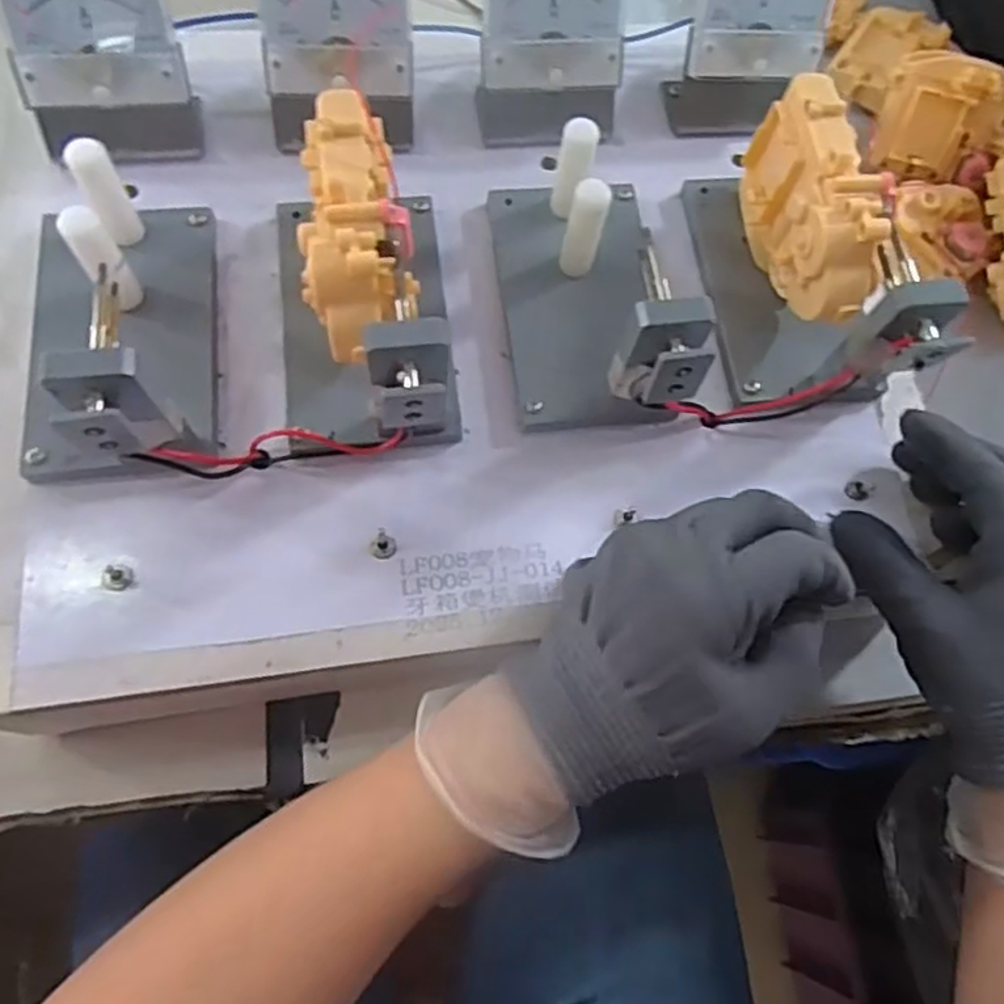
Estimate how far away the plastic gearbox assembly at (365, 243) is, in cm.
29.9
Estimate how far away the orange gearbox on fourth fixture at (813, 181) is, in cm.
35.1
